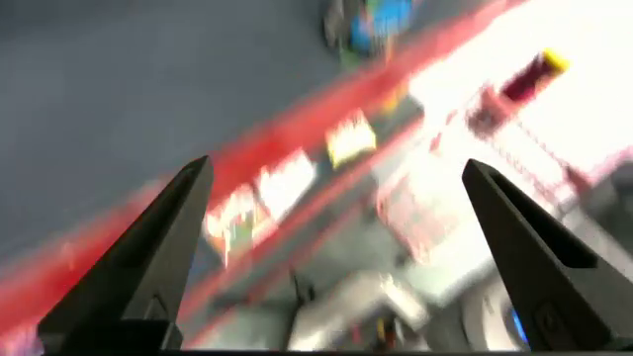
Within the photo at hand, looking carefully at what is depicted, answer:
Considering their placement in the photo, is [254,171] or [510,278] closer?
[510,278]

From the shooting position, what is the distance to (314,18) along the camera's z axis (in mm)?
283

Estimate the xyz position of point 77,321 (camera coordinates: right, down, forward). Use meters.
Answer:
(-0.045, 0.025, 0.061)

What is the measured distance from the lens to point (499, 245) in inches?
4.10

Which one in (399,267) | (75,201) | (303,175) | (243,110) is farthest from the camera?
(399,267)

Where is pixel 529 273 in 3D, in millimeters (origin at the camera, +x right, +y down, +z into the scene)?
(59, 24, 89)

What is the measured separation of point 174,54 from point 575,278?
26.1 centimetres

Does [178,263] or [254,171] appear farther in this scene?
[254,171]

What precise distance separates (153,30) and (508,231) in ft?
0.879

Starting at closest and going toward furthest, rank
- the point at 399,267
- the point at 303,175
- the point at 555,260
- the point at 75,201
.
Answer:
1. the point at 555,260
2. the point at 75,201
3. the point at 303,175
4. the point at 399,267

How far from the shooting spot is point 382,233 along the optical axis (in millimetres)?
1248

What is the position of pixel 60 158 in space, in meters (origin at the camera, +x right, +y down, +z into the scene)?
(-0.151, -0.017, 0.190)

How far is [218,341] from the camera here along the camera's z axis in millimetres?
973

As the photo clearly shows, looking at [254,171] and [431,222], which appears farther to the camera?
[431,222]

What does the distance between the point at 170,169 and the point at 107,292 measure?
146 mm

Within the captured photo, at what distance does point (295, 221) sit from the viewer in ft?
2.189

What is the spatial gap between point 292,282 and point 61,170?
95.0 cm

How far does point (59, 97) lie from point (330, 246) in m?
1.025

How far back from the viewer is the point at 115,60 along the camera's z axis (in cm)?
22.5

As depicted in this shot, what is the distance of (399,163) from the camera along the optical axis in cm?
133.1

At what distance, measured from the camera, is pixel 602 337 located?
65 millimetres

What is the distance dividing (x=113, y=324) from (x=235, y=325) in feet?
3.407

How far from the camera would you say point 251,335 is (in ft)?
3.301
